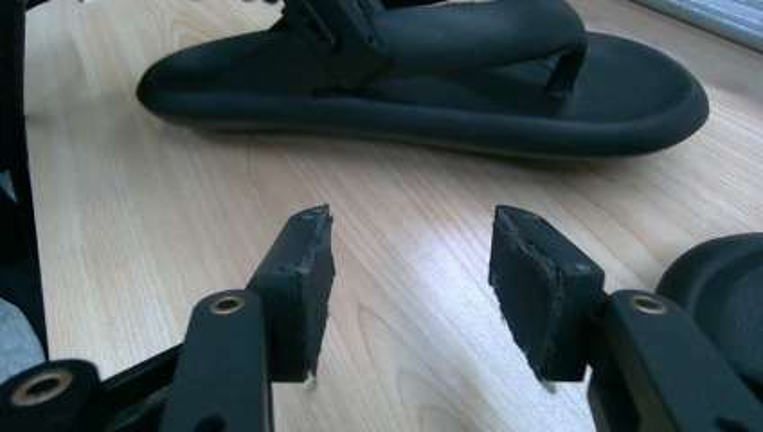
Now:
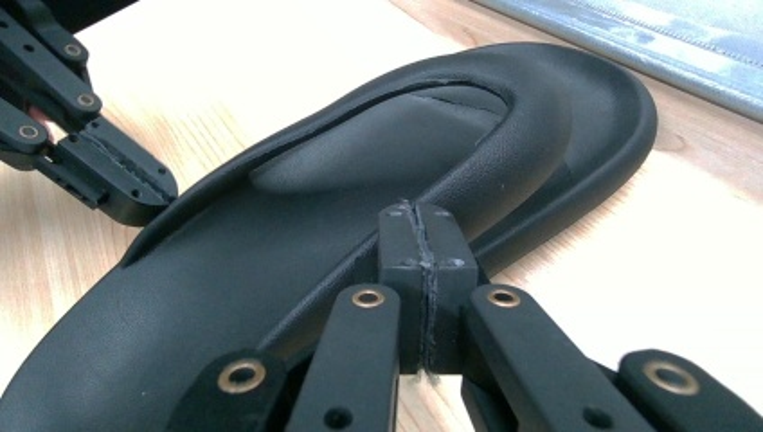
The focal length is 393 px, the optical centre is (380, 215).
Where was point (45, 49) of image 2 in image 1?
moved
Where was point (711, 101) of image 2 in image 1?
[681, 20]
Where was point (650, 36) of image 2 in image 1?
out of view
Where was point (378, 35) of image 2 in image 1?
out of view
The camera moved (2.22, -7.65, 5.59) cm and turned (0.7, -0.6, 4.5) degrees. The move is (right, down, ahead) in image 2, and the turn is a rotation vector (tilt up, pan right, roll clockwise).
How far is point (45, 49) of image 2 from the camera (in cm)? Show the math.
Match in image 1: it moved, so can't triangulate
Estimated depth ≈ 15.2 cm
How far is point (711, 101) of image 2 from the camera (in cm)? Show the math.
Match in image 1: (681, 20)
Lens distortion: small
With the camera's turn undone = (681, 20) rotated by (-0.7, 0.6, -4.5) degrees = (670, 1)
Shift in y = 1 - 101 = -100 px
Pixels from centre = 1 - 215 = -214 px
Depth = (focal length · move down - pixels from centre · move ahead) / shift = (393 · (-7.65) - (-214) · 5.59) / (-100) = (-3006.45 - (-1196.26)) / (-100) = -1810.19 / (-100) = 18.1 cm
